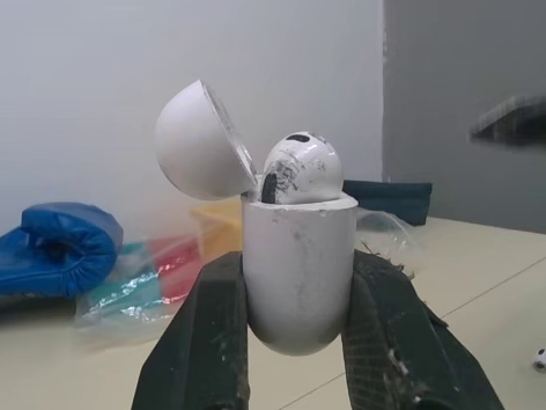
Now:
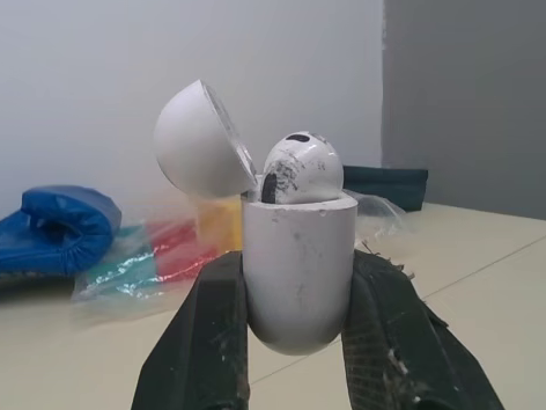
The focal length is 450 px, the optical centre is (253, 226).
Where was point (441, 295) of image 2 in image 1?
[458, 316]
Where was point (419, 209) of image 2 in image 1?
[423, 223]
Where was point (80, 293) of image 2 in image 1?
[83, 316]
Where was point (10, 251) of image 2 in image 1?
[10, 272]
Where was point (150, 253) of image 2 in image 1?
[155, 273]
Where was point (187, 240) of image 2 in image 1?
[193, 259]
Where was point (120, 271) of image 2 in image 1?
[125, 293]
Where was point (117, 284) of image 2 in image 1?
[121, 306]
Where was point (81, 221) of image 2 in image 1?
[84, 241]
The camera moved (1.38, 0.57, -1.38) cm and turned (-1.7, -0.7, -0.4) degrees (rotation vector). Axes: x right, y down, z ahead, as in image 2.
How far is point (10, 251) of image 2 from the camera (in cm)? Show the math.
In image 1: (10, 272)
Lens distortion: small
Without the rotation = (10, 272) rotated by (1.7, 0.7, 0.4) degrees = (17, 257)
Shift in x = 17 - 10 = 7 px, too small to triangulate
Estimated depth ≈ 49.6 cm
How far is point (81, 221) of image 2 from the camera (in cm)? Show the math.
In image 1: (84, 241)
Lens distortion: small
Without the rotation = (84, 241) rotated by (1.7, 0.7, 0.4) degrees = (90, 226)
Shift in x = 90 - 81 = 9 px, too small to triangulate
Estimated depth ≈ 50.0 cm
